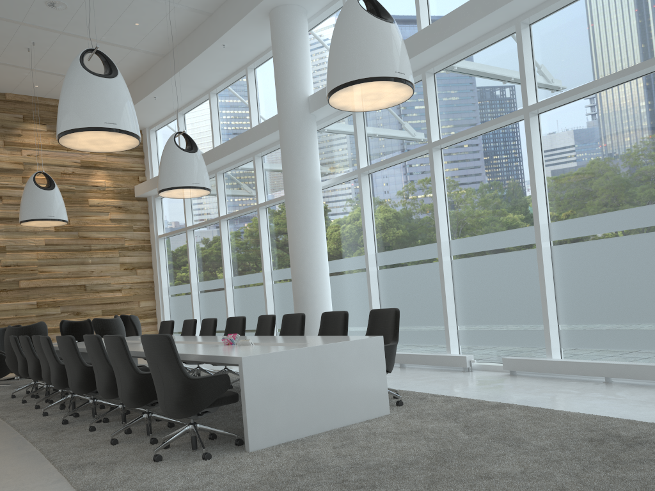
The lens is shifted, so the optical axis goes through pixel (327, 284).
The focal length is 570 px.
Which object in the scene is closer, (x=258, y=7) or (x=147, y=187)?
(x=258, y=7)

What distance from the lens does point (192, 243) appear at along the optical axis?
1422 centimetres

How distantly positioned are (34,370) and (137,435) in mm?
3614

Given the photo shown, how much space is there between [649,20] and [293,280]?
6075mm

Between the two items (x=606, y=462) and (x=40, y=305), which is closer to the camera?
(x=606, y=462)

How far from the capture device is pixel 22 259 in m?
13.6

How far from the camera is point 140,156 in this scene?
1544 centimetres

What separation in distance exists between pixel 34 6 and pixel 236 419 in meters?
8.73

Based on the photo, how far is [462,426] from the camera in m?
4.55

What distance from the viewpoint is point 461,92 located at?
7.75 m

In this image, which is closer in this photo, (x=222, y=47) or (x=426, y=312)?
(x=426, y=312)

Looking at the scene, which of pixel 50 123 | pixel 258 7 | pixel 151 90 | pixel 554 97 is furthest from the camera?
pixel 50 123

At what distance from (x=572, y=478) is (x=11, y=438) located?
5225mm

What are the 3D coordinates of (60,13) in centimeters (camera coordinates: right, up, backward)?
(-485, 493, -1029)

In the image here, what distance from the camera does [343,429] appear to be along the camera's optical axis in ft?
15.8

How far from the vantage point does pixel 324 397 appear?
189 inches

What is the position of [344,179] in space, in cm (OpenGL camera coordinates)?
(29, 180, -966)

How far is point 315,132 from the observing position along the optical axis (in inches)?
383

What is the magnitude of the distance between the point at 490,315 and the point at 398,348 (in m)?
1.92

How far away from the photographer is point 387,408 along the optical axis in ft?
17.2

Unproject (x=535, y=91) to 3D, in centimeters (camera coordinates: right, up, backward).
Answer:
(251, 233, -683)

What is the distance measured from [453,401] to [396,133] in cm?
479

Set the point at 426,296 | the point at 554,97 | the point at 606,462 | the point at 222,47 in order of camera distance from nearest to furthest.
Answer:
the point at 606,462 → the point at 554,97 → the point at 426,296 → the point at 222,47
